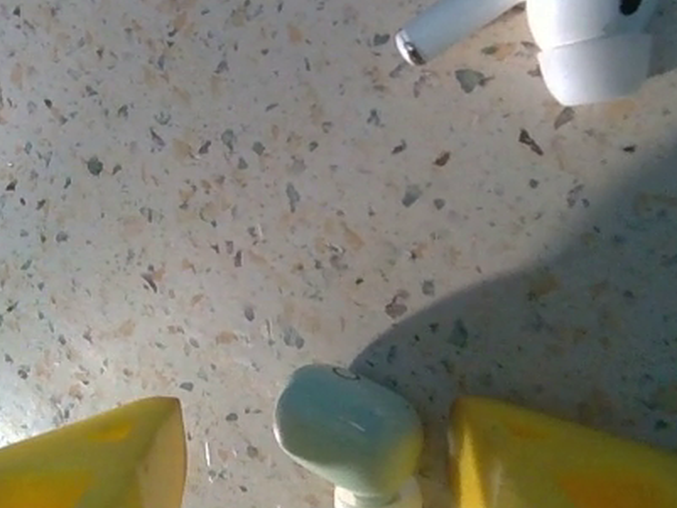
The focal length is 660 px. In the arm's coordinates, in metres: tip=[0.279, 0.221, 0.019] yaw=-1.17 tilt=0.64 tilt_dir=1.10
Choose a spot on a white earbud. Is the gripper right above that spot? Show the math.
White earbud: at (557, 2)
Where the gripper would land: (316, 431)
Offset right in the picture ≈ 0.033 m
Offset up in the picture ≈ 0.054 m
Picture right, in the arm's axes = (cos(yaw), sin(yaw)) = (cos(-1.17), sin(-1.17)) = (0.390, -0.921)
Picture up, in the arm's axes = (-sin(yaw), cos(yaw)) = (0.921, 0.390)
Move = offset right × picture right + offset up × picture up = 0.033 × (0.390, -0.921) + 0.054 × (0.921, 0.390) = (0.063, -0.009) m
New position = tip + move = (0.279, 0.221) + (0.063, -0.009) = (0.342, 0.212) m
Distance to move = √(0.063² + (-0.009)²) = 0.064 m
Lined up (within 0.02 m)? 0.064 ≥ 0.02, so no
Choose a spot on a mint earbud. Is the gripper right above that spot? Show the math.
Mint earbud: at (352, 441)
Where the gripper would land: (316, 431)
Offset right in the picture ≈ 0.005 m
Offset up in the picture ≈ -0.001 m
Picture right, in the arm's axes = (cos(yaw), sin(yaw)) = (cos(-1.17), sin(-1.17)) = (0.390, -0.921)
Picture up, in the arm's axes = (-sin(yaw), cos(yaw)) = (0.921, 0.390)
Move = offset right × picture right + offset up × picture up = 0.005 × (0.390, -0.921) + (-0.001) × (0.921, 0.390) = (0.001, -0.005) m
New position = tip + move = (0.279, 0.221) + (0.001, -0.005) = (0.280, 0.216) m
Distance to move = √(0.001² + (-0.005)²) = 0.005 m
Lined up (within 0.02 m)? 0.005 < 0.02, so yes
